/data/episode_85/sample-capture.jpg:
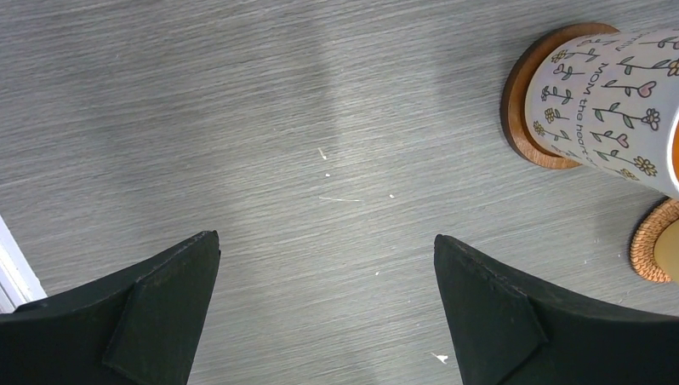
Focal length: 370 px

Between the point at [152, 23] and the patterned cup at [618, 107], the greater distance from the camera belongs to the point at [152, 23].
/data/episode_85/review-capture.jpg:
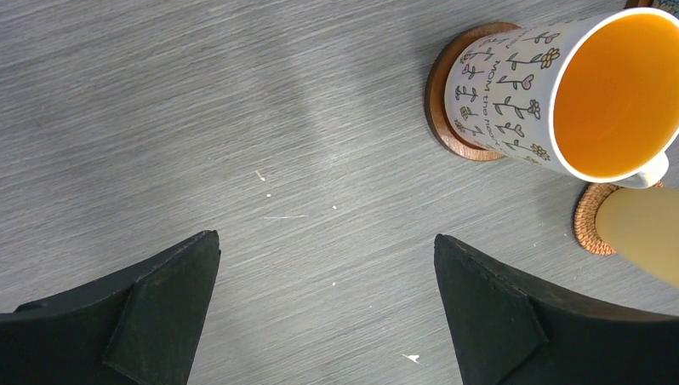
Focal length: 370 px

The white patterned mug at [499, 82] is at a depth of 9 inches.
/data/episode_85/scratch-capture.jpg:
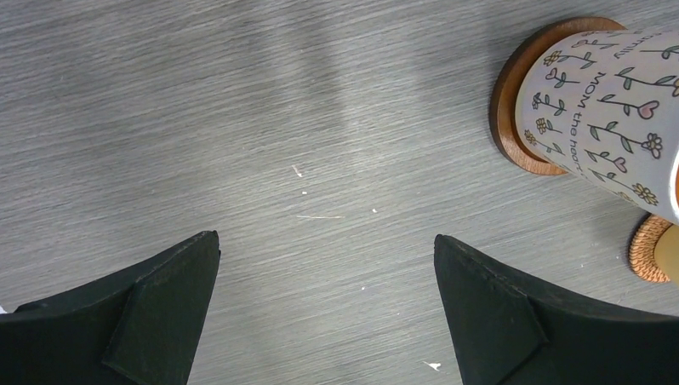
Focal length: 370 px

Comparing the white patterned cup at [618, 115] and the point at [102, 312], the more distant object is the white patterned cup at [618, 115].
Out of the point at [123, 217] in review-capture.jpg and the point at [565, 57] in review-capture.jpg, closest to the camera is the point at [565, 57] in review-capture.jpg.
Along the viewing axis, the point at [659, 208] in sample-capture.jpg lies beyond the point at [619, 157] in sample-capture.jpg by 5 inches.
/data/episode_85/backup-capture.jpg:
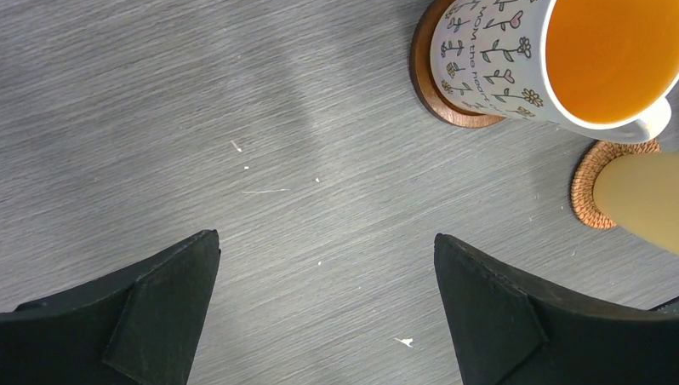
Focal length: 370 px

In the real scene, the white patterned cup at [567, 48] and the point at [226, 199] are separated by 10 inches, point to point.
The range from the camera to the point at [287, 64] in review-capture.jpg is 11 inches.
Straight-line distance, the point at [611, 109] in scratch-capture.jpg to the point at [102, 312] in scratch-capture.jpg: 9 inches.
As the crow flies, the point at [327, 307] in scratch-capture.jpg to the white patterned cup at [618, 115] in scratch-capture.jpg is 10 inches.
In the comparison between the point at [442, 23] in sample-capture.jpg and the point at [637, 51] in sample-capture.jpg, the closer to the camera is the point at [637, 51] in sample-capture.jpg.
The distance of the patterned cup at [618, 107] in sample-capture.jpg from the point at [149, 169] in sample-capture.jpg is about 12 inches.
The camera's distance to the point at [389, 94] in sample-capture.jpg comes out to 11 inches.
